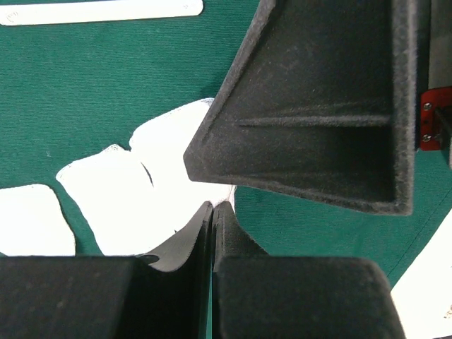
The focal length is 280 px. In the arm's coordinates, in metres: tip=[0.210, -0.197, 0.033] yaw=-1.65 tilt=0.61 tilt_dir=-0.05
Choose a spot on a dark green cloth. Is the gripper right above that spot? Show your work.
Dark green cloth: at (80, 84)
Spot straight below the gripper: (216, 196)
Gap right in the image ≈ -0.072 m
Gap up in the image ≈ 0.064 m
Image right, in the arm's axes = (cos(yaw), sin(yaw)) = (cos(-1.65), sin(-1.65)) = (-0.079, -0.997)
Image up, in the arm's axes = (-sin(yaw), cos(yaw)) = (0.997, -0.079)
Move = gap right * image right + gap up * image up = -0.072 * (-0.079, -0.997) + 0.064 * (0.997, -0.079) = (0.069, 0.067) m
New position = tip + move = (0.210, -0.197) + (0.069, 0.067) = (0.279, -0.130) m
Distance to move = sqrt(0.069^2 + 0.067^2) = 0.096 m
Lined up (within 0.02 m)? 0.096 >= 0.02, so no
